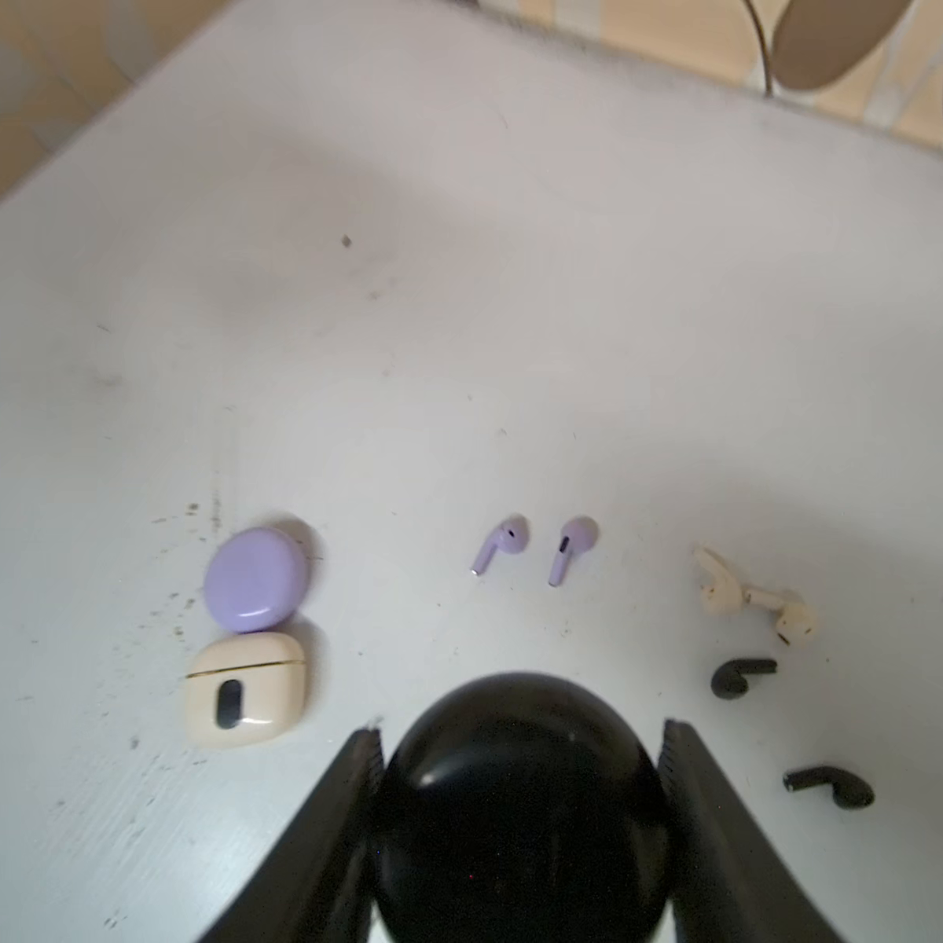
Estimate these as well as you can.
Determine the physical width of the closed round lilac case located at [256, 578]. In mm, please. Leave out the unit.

50

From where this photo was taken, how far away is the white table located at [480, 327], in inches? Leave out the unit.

13.0

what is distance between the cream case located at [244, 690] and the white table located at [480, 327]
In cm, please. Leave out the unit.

22.2

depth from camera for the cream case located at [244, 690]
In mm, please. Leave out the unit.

237

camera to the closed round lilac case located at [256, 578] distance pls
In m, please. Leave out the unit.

0.259

